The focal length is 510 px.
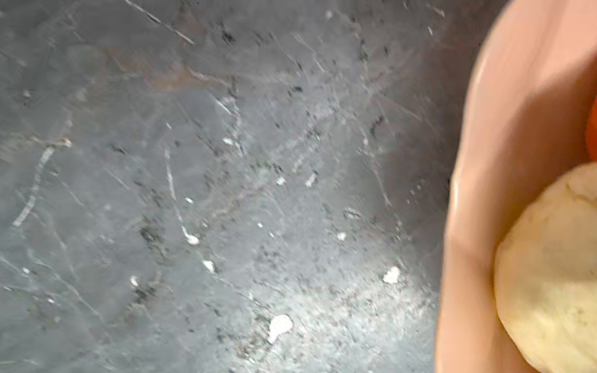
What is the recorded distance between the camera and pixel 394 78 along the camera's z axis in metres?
0.197

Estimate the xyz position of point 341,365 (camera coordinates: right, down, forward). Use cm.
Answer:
(2.0, 7.3, 22.5)

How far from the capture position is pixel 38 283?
21.5 cm

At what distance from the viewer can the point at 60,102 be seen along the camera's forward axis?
19.9cm

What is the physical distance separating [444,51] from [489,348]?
0.345ft

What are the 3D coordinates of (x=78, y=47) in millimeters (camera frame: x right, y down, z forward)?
(-80, -49, 194)

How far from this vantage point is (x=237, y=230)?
0.211 metres

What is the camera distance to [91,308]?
8.57 inches

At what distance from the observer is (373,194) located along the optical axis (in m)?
0.208

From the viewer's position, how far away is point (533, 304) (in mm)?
141

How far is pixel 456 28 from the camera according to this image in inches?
7.60

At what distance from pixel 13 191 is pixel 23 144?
18 millimetres

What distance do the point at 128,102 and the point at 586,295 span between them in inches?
6.56

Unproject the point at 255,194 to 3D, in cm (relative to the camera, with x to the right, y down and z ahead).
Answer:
(-1.6, 0.3, 20.8)

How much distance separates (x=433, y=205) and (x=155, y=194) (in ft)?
0.369

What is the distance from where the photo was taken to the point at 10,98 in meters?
0.198

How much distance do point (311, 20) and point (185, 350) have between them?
138 mm

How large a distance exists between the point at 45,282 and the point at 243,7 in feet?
0.423
